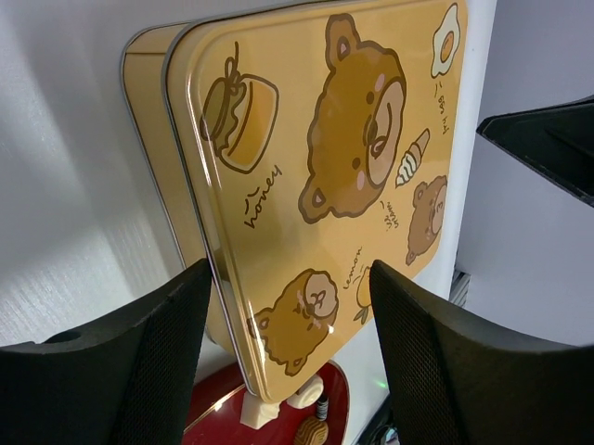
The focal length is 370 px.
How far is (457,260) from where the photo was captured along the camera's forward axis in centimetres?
75.4

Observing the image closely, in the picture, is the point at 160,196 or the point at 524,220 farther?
the point at 524,220

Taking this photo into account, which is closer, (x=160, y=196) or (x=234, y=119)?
(x=234, y=119)

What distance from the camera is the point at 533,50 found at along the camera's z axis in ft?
1.64

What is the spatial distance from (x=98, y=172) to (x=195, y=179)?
0.05 metres

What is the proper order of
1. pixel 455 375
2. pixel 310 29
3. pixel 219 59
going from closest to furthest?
pixel 455 375 → pixel 219 59 → pixel 310 29

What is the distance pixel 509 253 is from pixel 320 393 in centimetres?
51.6

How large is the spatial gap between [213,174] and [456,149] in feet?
1.42

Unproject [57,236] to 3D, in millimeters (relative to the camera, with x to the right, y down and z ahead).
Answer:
(-94, 5, 141)

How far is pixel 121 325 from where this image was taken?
8.0 centimetres

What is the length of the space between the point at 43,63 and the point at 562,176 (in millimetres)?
286

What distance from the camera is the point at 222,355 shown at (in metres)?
0.23

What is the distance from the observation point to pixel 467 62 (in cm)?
41.4

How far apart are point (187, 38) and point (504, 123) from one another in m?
0.22

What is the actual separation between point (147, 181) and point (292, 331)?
3.82 inches

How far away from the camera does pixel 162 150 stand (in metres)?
0.13

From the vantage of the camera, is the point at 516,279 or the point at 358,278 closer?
the point at 358,278

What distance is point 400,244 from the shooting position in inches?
9.01

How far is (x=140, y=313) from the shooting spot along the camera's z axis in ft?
0.29

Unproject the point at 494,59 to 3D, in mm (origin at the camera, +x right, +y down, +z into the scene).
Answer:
(291, -245, 535)

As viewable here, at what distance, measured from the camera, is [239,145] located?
4.65 inches

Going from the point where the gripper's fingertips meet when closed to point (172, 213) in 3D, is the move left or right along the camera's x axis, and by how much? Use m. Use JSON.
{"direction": "left", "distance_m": 0.052}

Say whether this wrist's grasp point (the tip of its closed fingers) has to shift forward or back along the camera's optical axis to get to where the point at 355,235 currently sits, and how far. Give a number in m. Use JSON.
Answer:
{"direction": "forward", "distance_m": 0.038}

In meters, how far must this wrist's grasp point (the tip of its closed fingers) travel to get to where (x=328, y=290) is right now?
0.04

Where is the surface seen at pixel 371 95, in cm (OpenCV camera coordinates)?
(3.3, -5.7, 16.0)

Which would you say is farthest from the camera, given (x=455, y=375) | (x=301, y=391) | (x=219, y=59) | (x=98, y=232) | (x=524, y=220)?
(x=524, y=220)

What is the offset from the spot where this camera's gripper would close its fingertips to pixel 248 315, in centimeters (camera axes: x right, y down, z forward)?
(-1.7, 1.9, 0.0)
